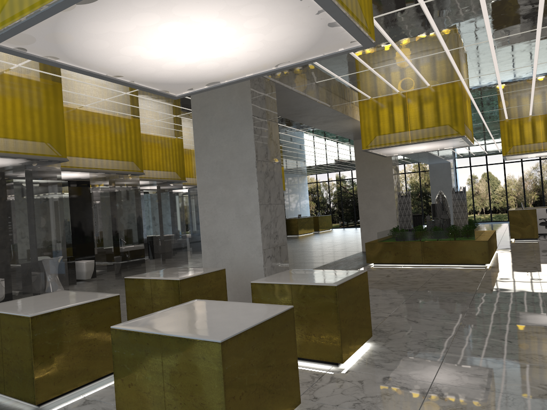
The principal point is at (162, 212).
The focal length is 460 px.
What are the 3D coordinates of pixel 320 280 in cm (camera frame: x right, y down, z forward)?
(226, 99, 656)

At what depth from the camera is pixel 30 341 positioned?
17.7 feet

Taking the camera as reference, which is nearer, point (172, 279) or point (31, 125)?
point (172, 279)

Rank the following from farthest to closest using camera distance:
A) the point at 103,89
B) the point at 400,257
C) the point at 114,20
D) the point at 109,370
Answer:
the point at 400,257 > the point at 103,89 > the point at 109,370 > the point at 114,20

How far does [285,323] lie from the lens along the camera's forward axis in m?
4.76

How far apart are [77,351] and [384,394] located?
3.72 meters

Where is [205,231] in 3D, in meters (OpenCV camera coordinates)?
(1.03, 0.47, 11.03)

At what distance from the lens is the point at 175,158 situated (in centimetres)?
2093

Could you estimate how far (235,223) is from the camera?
1050 centimetres

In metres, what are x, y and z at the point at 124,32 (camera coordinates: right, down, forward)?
(-0.39, -1.87, 4.74)

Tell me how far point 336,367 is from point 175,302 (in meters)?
2.72

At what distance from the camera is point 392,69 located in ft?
41.5

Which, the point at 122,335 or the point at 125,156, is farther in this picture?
the point at 125,156

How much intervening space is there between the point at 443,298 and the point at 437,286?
1612 mm

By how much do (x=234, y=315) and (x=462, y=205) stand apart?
52.4 ft

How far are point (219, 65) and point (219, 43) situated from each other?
2.51ft

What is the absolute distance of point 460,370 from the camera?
582 centimetres

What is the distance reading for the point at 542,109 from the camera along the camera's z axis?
20.2 metres

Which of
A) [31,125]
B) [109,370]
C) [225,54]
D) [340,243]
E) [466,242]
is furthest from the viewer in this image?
[340,243]

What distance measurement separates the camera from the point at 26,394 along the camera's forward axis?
17.9 feet

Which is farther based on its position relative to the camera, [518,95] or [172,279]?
[518,95]

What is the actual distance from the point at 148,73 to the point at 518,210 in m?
23.5

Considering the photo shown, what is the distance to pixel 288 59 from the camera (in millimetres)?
5925
